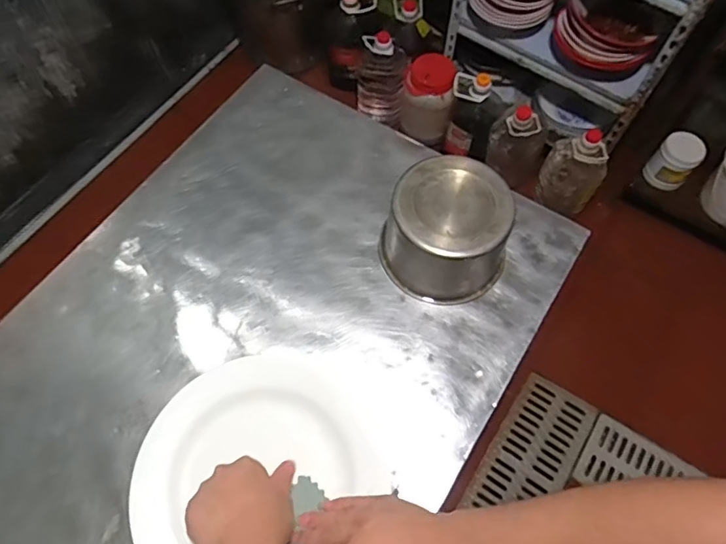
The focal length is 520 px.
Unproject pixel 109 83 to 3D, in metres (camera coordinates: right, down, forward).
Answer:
(-0.879, -0.654, 1.804)

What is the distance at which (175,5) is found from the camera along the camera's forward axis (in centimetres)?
186.4

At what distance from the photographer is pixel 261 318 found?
2.326 feet

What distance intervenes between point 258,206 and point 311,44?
1.311 metres

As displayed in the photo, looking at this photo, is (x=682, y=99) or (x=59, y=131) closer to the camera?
(x=682, y=99)

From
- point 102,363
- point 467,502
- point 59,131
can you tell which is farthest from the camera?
point 59,131

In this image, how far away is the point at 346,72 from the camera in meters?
1.892

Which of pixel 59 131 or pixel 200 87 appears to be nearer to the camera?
pixel 59 131

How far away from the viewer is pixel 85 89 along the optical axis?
1.739 m

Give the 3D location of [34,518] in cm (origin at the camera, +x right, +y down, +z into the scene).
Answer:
(-37.0, 27.7, 58.6)

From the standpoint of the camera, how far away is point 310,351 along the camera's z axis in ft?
2.252

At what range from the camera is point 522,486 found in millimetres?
1387

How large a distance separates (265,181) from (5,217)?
1.413 meters

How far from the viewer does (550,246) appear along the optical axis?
744mm

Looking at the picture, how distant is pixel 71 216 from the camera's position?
189.1 centimetres

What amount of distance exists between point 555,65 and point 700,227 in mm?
702

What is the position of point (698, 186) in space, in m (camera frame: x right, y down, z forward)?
(1.004, -0.258, 1.558)

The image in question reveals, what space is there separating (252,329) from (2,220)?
1.501 meters

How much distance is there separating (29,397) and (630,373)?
185.7cm

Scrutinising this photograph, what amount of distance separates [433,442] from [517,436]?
0.926 m

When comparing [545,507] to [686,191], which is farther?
[686,191]

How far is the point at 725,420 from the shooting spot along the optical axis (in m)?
1.695

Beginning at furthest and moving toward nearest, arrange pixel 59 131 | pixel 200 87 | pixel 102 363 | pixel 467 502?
1. pixel 200 87
2. pixel 59 131
3. pixel 467 502
4. pixel 102 363
